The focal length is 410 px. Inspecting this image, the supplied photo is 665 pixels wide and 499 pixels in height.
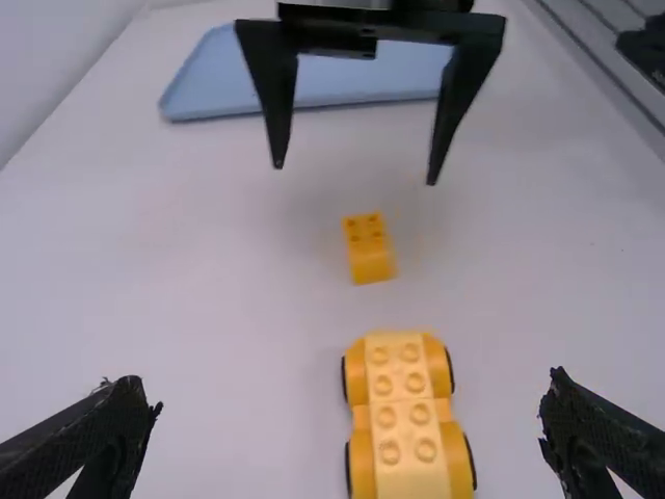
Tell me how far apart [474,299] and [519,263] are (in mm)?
47

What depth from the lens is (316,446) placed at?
0.742 feet

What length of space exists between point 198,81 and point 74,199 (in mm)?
236

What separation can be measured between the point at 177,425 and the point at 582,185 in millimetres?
351

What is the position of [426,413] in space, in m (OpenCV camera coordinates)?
(0.040, 0.076, 0.192)

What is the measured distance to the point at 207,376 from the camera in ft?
0.860

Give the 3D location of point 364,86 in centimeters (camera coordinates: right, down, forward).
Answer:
(2.6, -19.3, 46.8)

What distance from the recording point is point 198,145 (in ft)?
1.465

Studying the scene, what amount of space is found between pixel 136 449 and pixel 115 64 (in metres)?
0.711

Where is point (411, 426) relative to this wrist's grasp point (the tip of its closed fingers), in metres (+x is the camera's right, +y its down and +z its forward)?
(0.033, 0.047, 0.095)

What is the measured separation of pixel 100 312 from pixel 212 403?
5.09 inches

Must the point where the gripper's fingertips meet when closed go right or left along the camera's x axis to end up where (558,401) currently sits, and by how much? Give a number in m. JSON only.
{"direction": "right", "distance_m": 0.047}

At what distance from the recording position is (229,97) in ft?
1.653

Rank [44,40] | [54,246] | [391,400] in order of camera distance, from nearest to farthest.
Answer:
[391,400], [54,246], [44,40]

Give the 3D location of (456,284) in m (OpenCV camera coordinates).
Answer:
(0.081, 0.022, 0.285)

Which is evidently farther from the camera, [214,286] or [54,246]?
[54,246]

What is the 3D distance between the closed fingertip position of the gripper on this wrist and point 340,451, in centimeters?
14.8

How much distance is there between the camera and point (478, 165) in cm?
36.6

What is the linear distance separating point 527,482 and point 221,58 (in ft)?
2.018

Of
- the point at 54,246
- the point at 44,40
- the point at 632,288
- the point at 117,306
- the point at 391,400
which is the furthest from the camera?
the point at 44,40

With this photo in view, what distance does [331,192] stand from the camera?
0.366 metres

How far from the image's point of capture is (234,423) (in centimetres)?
24.0

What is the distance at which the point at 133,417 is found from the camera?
3.46 inches

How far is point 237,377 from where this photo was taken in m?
0.259

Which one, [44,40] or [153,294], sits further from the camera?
[44,40]

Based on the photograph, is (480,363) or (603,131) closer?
(480,363)

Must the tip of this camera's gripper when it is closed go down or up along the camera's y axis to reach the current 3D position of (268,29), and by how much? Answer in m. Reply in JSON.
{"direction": "up", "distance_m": 0.146}
